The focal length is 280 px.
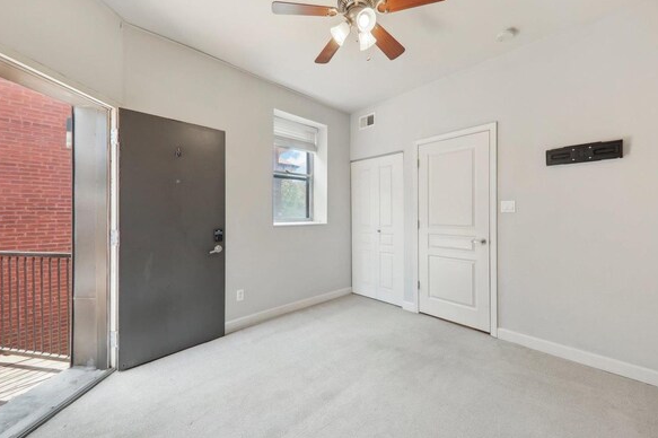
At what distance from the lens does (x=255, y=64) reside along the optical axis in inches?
116

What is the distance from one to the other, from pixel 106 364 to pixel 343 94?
12.2 feet

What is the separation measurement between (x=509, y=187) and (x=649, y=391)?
69.9 inches

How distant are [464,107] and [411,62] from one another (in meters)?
0.78

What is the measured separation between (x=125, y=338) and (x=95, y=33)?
234 cm

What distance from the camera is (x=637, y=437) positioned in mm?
1610

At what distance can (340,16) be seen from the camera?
217 cm

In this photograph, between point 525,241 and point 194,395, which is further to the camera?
point 525,241

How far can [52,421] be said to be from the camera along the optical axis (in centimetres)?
177

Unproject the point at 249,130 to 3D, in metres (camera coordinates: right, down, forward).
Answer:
(-0.90, -1.01, 3.17)

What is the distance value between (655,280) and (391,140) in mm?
2802

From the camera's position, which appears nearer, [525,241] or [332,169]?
[525,241]

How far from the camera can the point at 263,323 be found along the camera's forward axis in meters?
3.27

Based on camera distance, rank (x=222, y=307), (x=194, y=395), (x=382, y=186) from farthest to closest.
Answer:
(x=382, y=186)
(x=222, y=307)
(x=194, y=395)

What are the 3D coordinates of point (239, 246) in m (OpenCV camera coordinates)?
(-0.98, 0.30, 3.12)

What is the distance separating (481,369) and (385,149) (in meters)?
2.76

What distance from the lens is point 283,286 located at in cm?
356

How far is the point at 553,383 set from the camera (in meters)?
2.12

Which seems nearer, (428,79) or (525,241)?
(525,241)

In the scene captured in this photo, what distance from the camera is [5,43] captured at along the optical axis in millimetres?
1425

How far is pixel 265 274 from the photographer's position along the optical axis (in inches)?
133

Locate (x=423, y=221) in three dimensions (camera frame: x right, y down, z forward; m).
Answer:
(1.19, 0.03, 3.50)

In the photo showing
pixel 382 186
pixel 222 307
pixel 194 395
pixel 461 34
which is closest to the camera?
pixel 194 395
